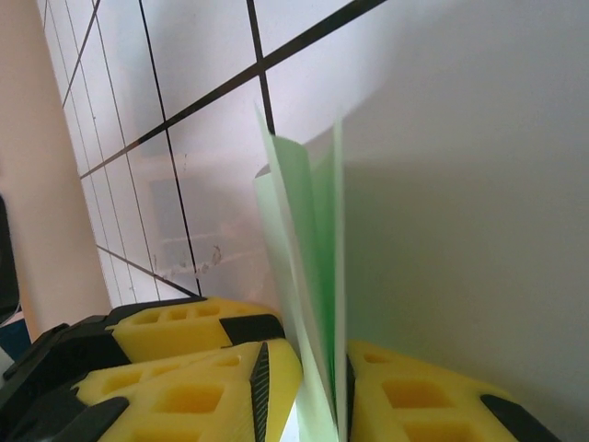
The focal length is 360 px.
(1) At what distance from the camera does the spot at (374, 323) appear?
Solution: 10.1 centimetres
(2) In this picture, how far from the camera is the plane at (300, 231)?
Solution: 9.5 centimetres
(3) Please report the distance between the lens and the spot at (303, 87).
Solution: 10.2 centimetres
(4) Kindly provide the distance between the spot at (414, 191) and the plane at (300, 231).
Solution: 3.0 centimetres
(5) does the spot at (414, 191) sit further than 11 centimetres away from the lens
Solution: no
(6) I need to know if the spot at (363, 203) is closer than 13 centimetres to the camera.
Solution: yes
